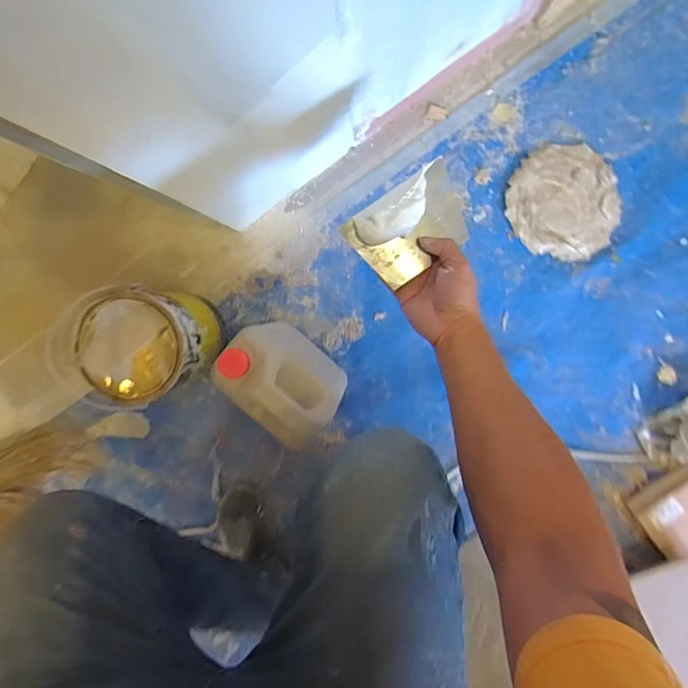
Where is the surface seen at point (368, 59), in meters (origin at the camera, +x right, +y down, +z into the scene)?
(0.029, -0.347, 0.548)

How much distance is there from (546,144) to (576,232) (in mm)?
161

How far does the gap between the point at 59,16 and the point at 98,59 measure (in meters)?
0.037

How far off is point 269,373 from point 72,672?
0.360m

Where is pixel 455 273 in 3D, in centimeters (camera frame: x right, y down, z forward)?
(12.4, -7.9, 50.1)

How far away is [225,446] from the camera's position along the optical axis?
0.849 metres

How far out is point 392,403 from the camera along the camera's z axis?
0.816 meters

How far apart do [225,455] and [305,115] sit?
0.600 m

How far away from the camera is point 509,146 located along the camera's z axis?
0.772m

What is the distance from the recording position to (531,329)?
31.12 inches

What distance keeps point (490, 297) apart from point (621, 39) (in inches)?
18.69

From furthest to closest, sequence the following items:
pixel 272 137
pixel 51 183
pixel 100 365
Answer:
pixel 51 183, pixel 100 365, pixel 272 137

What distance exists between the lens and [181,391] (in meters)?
0.842

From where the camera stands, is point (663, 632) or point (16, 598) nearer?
point (16, 598)

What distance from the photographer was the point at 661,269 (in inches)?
30.48

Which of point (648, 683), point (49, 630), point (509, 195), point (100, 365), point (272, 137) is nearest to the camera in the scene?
point (648, 683)

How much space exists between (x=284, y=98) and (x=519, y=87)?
0.476m

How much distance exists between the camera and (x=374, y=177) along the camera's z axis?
0.792 metres

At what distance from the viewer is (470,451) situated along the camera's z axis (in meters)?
0.423

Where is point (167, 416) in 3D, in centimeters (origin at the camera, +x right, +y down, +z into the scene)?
(-33.4, 13.8, 84.9)

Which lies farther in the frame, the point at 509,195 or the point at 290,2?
the point at 509,195

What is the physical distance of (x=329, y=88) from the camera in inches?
21.53

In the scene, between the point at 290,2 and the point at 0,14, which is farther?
the point at 290,2
